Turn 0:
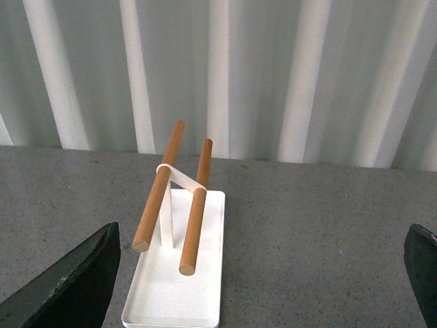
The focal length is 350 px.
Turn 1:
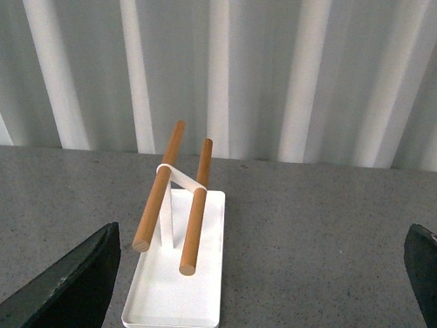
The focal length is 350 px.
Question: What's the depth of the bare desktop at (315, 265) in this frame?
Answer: 18.3 in

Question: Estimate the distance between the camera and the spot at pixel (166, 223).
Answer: 18.0 in

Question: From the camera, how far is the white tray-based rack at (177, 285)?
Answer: 17.0 in

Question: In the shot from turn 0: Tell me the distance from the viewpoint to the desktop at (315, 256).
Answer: 18.9 in

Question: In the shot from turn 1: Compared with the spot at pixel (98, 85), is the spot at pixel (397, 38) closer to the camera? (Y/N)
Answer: Y

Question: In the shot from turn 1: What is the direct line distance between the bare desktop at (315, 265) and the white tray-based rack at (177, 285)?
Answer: 7.3 in

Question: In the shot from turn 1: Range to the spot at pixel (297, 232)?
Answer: 20.5 in

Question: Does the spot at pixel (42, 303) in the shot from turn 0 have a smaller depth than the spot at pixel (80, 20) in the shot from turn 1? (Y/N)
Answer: Y

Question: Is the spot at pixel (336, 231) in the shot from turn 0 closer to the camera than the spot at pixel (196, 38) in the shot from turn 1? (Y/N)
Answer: Y

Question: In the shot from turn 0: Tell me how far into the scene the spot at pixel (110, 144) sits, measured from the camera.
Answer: 29.4 in

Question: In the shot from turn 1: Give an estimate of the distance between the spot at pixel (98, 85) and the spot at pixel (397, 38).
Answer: 21.3 in

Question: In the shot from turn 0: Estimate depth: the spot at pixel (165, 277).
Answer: 17.4 in

